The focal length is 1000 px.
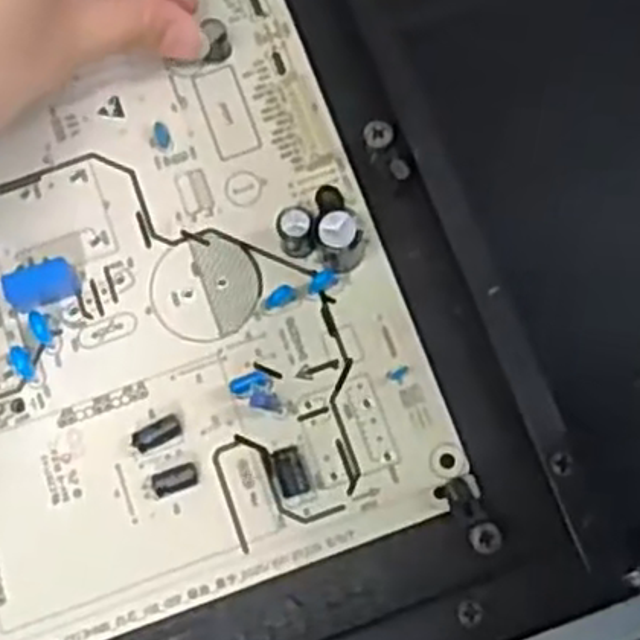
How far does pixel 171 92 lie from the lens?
0.286 metres

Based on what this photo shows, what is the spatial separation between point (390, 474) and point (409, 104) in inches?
3.97

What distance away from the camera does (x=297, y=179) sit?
0.279m

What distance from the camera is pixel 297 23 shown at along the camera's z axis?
0.950ft

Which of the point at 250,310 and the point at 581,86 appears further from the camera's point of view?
the point at 581,86

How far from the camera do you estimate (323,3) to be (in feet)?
0.946

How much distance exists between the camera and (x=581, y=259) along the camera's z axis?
36.6 centimetres

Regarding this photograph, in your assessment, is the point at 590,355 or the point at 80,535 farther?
the point at 590,355

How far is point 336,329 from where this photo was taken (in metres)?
0.271

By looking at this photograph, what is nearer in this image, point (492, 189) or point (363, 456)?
point (363, 456)

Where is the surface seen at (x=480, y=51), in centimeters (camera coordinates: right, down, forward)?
(6.3, -10.6, 39.2)

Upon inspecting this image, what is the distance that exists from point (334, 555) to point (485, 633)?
4.2 centimetres

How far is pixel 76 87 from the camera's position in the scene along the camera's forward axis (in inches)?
11.31

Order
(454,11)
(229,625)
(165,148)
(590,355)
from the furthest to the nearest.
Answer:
(454,11) > (590,355) > (165,148) > (229,625)

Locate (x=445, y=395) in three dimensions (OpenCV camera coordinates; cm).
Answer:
(3.4, 2.0, 26.7)

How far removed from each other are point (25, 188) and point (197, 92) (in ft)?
0.184

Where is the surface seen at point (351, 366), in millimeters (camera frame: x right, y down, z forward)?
(8, 12, 269)

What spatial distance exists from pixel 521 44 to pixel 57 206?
0.205m

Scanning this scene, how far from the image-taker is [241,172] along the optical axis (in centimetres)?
28.1

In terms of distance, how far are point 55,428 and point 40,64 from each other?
0.098 metres

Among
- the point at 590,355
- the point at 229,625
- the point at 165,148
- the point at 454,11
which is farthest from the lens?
the point at 454,11

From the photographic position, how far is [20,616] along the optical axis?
10.09 inches

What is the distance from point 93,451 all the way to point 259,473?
45mm
